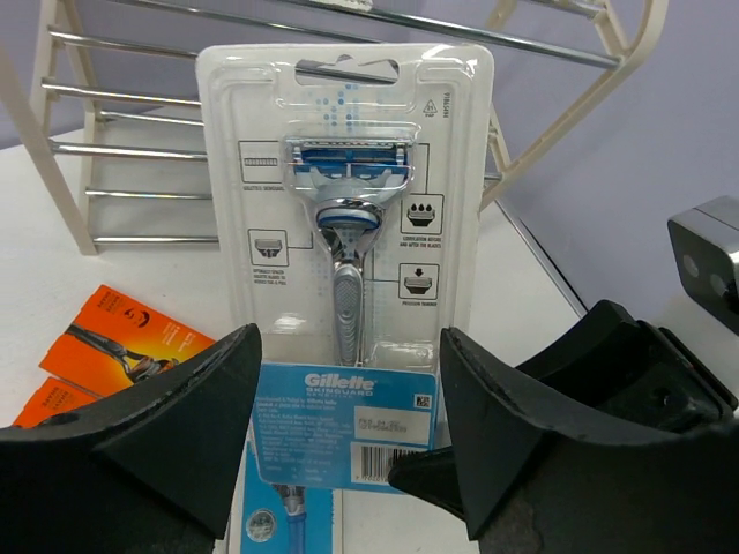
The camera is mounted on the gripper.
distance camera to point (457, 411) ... 12 cm.
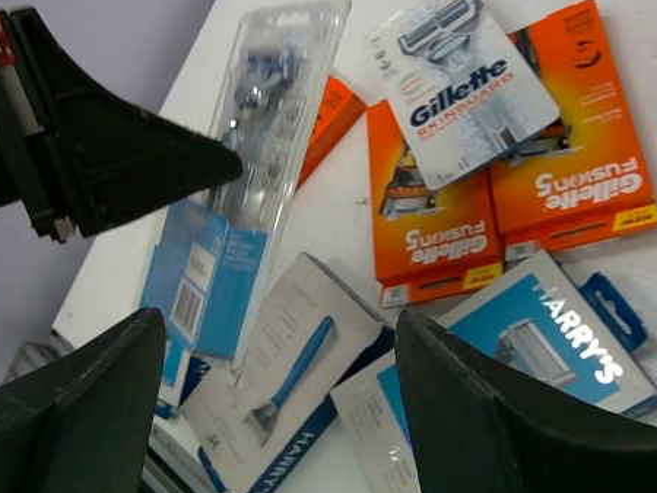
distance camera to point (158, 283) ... 31 cm.
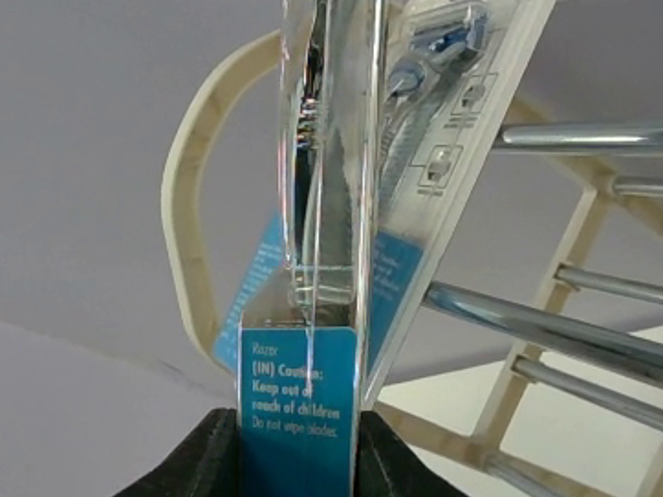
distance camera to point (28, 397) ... 82 cm.
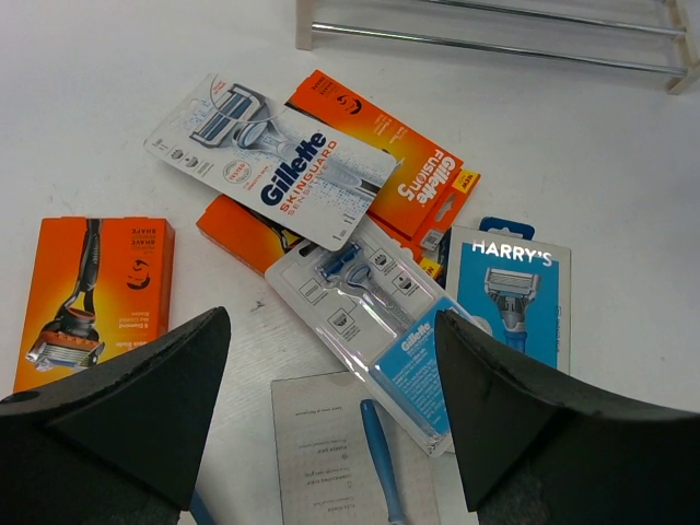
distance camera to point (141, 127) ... 42 cm.
